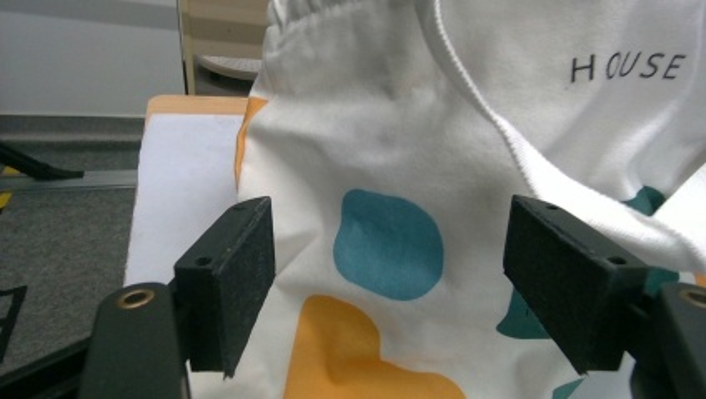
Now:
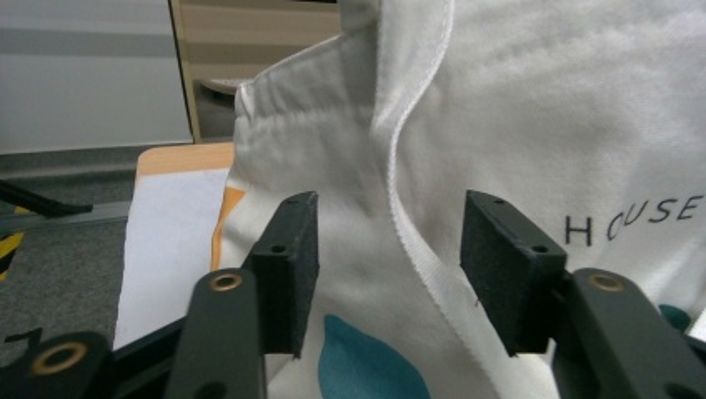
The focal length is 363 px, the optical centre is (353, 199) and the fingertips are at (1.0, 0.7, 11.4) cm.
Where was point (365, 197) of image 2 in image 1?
[390, 80]
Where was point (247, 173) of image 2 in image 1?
[272, 81]
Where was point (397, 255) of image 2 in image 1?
[419, 122]
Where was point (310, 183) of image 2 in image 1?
[337, 78]
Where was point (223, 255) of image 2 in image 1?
[247, 152]
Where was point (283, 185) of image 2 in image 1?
[309, 86]
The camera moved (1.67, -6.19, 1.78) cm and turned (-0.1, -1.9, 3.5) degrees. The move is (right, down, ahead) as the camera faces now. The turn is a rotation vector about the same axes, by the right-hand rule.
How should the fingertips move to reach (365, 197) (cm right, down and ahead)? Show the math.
Same point in image 1: (390, 80)
Lens distortion: small
Without the rotation = (390, 80) rotated by (0.1, 1.9, -3.5) degrees = (395, 76)
Disparity in y = 76 − 197 = -121 px
Pixels from centre = 76 − 199 = -123 px
Depth = (focal length × move down − pixels from centre × move ahead) / disparity = (363 × (-6.19) − (-123) × 1.78) / (-121) = (-2246.97 − (-218.94)) / (-121) = -2028.03 / (-121) = 16.8 cm
Right of the camera = (x − centre x) × depth / focal length = (365 − 353) × 16.8 / 363 = 0.6 cm
Down from the camera = (y − centre y) × depth / focal length = (197 − 199) × 16.8 / 363 = -0.1 cm
Offset = (right, down, depth) − fingertips = (0.6, -0.1, 16.8) − (1.0, 0.7, 11.4) = (-0.4, -0.8, 5.4) cm
Is that point where the fingertips would close? no
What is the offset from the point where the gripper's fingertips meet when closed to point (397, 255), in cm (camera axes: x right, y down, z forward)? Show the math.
Same point in image 1: (419, 122)
Lens distortion: small
Without the rotation = (419, 122) rotated by (0.1, 1.9, -3.5) degrees = (427, 117)
Disparity in y = 117 − 255 = -138 px
Pixels from centre = 117 − 199 = -82 px
Depth = (focal length × move down − pixels from centre × move ahead) / disparity = (363 × (-6.19) − (-82) × 1.78) / (-138) = (-2246.97 − (-145.96)) / (-138) = -2101.01 / (-138) = 15.2 cm
Right of the camera = (x − centre x) × depth / focal length = (397 − 353) × 15.2 / 363 = 1.8 cm
Down from the camera = (y − centre y) × depth / focal length = (255 − 199) × 15.2 / 363 = 2.3 cm
Offset = (right, down, depth) − fingertips = (1.8, 2.3, 15.2) − (1.0, 0.7, 11.4) = (0.8, 1.6, 3.8) cm
Is that point where the fingertips would close? no
